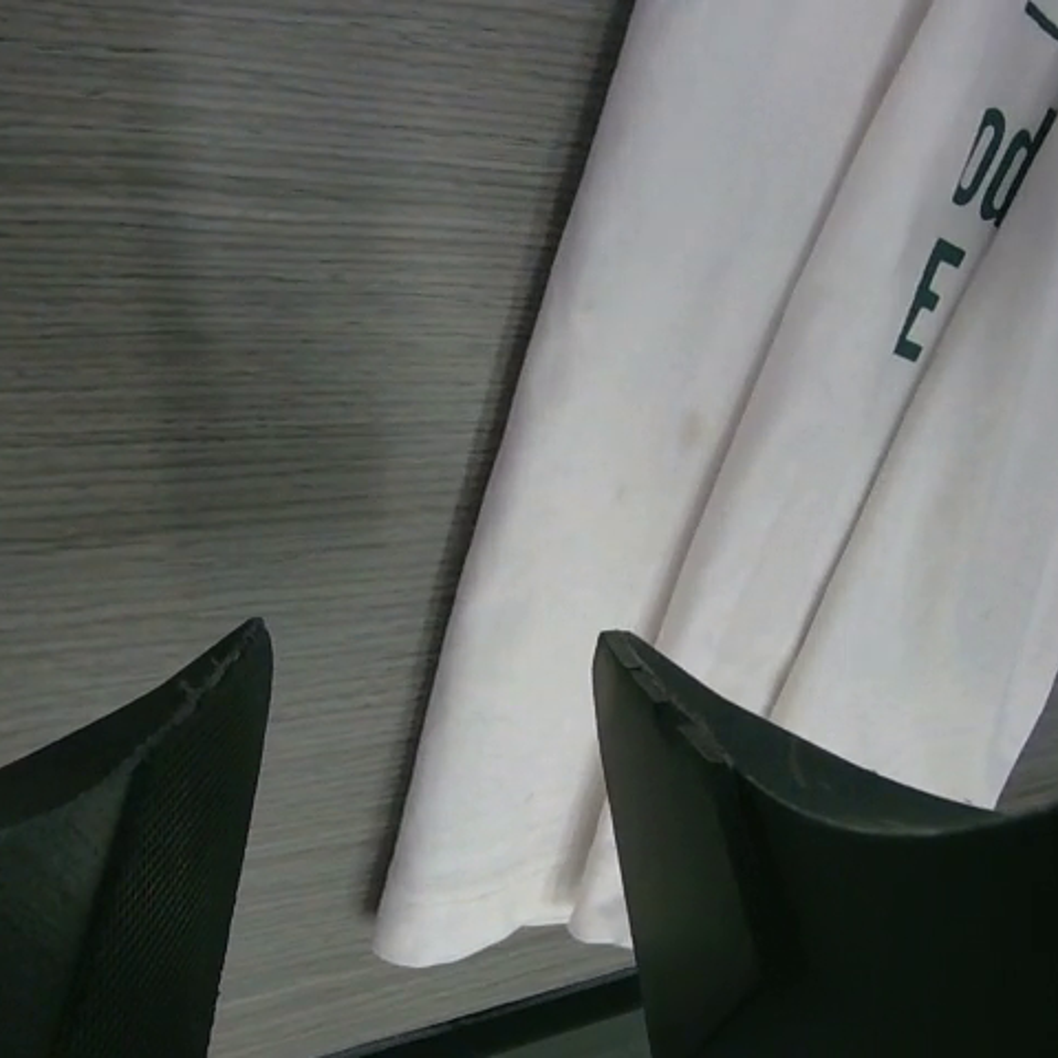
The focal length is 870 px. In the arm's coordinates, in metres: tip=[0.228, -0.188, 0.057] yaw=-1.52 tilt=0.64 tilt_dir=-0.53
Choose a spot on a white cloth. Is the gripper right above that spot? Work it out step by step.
White cloth: pixel (743, 109)
Spot straight below the gripper: (360, 548)
Offset right in the image ≈ 0.086 m
Offset up in the image ≈ 0.091 m
Image right, in the arm's axes = (cos(yaw), sin(yaw)) = (cos(-1.52), sin(-1.52)) = (0.051, -0.999)
Image up, in the arm's axes = (-sin(yaw), cos(yaw)) = (0.999, 0.051)
Move = offset right * image right + offset up * image up = 0.086 * (0.051, -0.999) + 0.091 * (0.999, 0.051) = (0.095, -0.081) m
Goal = tip + move = (0.228, -0.188) + (0.095, -0.081) = (0.323, -0.269) m
Length of the move = sqrt(0.095^2 + (-0.081)^2) = 0.125 m
Lined up (within 0.02 m)? 0.125 >= 0.02, so no
